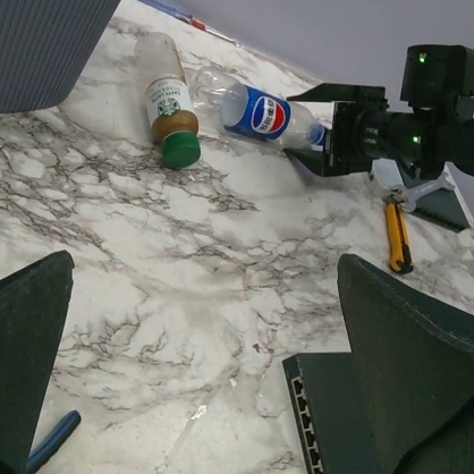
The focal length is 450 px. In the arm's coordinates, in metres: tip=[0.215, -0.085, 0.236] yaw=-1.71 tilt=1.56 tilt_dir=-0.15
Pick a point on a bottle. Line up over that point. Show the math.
Bottle: pixel (174, 123)
Going straight down, the gripper lands at: (41, 415)
Offset right in the picture ≈ 0.054 m
Offset up in the picture ≈ 0.286 m
Picture right, in the arm's axes = (cos(yaw), sin(yaw)) = (cos(-1.71), sin(-1.71)) = (-0.139, -0.990)
Picture up, in the arm's axes = (-sin(yaw), cos(yaw)) = (0.990, -0.139)
Move = offset right × picture right + offset up × picture up = 0.054 × (-0.139, -0.990) + 0.286 × (0.990, -0.139) = (0.276, -0.093) m
Target = tip + move = (0.215, -0.085) + (0.276, -0.093) = (0.491, -0.178) m
Length of the move = √(0.276² + (-0.093)²) = 0.291 m
Already lined up (within 0.02 m)? 0.291 ≥ 0.02, so no
